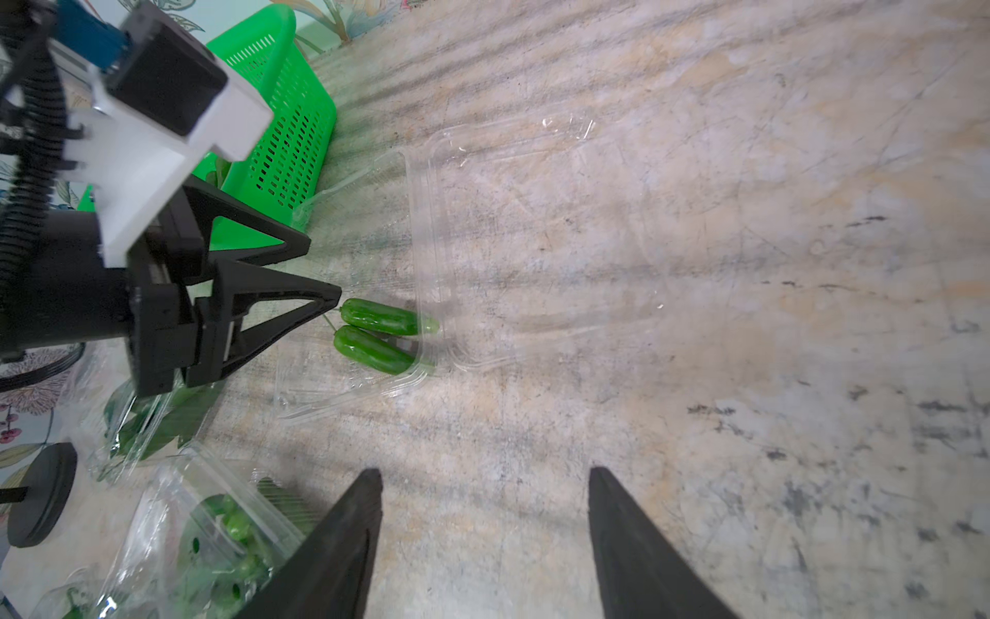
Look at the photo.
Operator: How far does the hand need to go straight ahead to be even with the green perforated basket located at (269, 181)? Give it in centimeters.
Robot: Approximately 27.5cm.
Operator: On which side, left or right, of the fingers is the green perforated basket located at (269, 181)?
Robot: Left.
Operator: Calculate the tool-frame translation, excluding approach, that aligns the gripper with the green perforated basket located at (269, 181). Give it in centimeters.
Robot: Left by 20.5cm and up by 3.2cm.
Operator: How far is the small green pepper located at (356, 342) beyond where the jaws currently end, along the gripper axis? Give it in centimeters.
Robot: Approximately 15.6cm.
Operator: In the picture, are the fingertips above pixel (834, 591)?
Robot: Yes.
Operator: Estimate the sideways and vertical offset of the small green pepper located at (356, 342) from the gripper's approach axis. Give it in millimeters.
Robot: Left by 98mm and down by 58mm.
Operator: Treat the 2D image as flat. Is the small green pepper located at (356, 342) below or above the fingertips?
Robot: Above.
